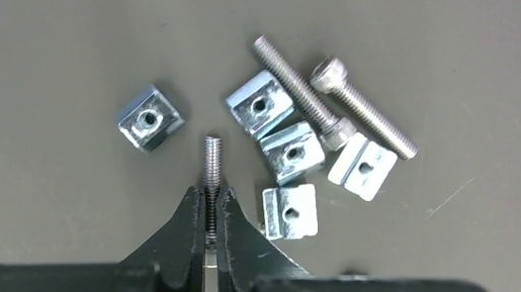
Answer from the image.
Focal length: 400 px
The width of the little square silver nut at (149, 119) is 0.020 m.
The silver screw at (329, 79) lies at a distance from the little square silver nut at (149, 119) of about 0.066 m.
